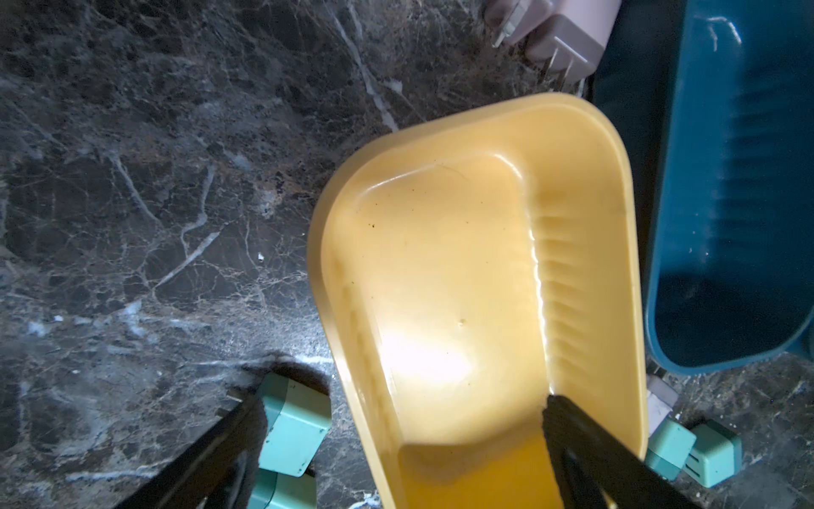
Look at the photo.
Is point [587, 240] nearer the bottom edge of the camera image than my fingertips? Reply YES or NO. NO
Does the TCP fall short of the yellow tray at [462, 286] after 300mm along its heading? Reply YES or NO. NO
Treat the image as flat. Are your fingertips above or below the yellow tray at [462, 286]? below
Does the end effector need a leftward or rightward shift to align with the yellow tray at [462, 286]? right
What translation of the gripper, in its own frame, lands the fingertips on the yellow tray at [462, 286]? 43mm to the right, 24mm down, 106mm forward
